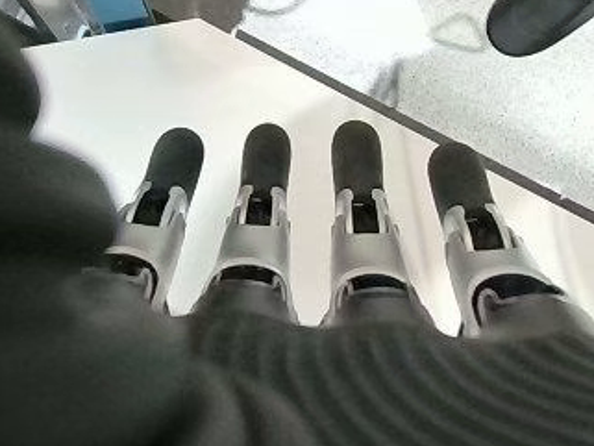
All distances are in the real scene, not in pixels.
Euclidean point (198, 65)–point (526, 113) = 302 mm
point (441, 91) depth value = 557 mm
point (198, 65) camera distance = 471 mm
